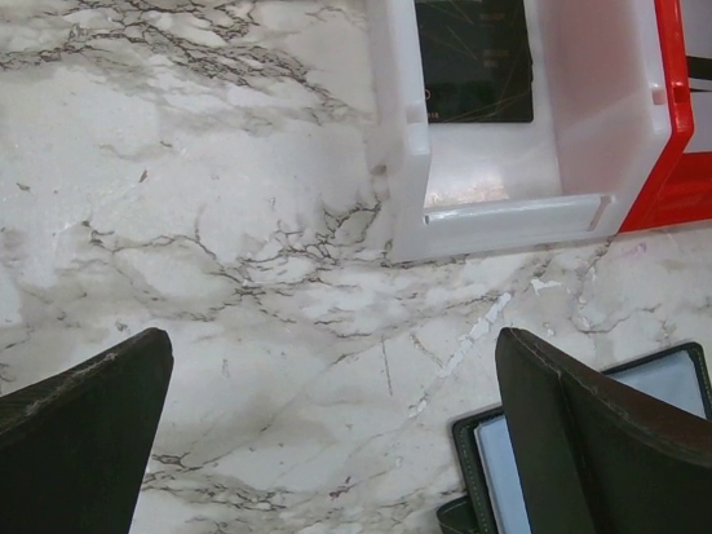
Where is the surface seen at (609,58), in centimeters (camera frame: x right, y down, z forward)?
(12.1, -9.9, 26.4)

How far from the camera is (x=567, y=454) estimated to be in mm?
101

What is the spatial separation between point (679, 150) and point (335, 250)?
16.8 cm

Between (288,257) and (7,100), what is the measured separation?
0.508 feet

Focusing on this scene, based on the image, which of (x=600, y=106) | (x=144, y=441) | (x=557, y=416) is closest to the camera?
(x=557, y=416)

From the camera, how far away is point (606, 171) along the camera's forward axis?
0.273 metres

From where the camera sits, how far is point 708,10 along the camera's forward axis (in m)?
0.324

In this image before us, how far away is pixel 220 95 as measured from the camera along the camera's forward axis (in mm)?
287

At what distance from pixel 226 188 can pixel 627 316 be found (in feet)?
0.773

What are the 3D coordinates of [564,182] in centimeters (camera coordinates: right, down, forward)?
(11.6, -4.7, 31.1)

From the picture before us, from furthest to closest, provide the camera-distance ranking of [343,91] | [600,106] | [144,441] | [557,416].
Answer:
[343,91] → [600,106] → [144,441] → [557,416]

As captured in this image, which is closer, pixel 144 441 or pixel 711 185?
pixel 144 441

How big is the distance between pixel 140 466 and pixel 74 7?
246 millimetres

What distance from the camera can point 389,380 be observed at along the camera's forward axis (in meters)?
0.296

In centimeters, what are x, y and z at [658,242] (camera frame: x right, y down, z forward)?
(17.8, -1.4, 32.6)

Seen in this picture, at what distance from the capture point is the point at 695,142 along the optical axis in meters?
0.326

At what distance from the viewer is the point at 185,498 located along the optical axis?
277 millimetres

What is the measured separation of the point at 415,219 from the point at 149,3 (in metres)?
0.174

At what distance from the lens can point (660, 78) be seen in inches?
9.52

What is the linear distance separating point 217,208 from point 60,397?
198mm

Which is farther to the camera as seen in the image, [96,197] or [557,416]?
[96,197]

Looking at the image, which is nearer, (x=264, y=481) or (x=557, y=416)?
(x=557, y=416)

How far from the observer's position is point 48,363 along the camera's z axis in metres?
0.269
